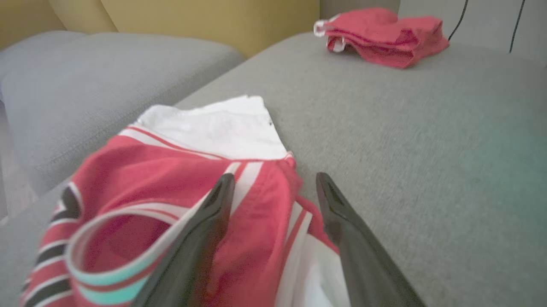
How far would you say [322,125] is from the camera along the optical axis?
21.4 centimetres

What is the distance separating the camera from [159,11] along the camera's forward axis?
0.785 m

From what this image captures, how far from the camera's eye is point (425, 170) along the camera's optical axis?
16.9 cm

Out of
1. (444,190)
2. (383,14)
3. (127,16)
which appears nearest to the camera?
(444,190)

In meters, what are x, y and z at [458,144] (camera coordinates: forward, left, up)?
(0.183, -0.166, 0.017)

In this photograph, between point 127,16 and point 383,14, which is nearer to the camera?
point 383,14

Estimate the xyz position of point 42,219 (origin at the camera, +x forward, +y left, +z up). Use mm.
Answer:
(200, 237, -58)

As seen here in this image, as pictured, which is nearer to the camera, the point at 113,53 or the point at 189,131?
the point at 189,131

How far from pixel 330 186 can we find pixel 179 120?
0.170m

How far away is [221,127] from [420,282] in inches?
7.49

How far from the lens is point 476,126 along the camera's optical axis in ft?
0.641

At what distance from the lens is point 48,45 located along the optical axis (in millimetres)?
1063

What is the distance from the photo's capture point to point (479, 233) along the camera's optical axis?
0.447ft

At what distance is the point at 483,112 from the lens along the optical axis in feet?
0.675

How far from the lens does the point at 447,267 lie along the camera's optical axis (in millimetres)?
126

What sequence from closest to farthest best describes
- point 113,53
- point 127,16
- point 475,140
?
point 475,140 < point 113,53 < point 127,16

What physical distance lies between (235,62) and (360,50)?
1.234 ft

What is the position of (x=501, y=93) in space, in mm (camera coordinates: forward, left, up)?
(222, -257, 79)

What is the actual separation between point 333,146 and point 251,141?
7.5 cm

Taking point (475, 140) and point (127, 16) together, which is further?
point (127, 16)

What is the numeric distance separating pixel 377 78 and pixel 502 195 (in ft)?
0.581

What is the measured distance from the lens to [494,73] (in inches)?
9.75

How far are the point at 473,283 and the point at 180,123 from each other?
25.0cm
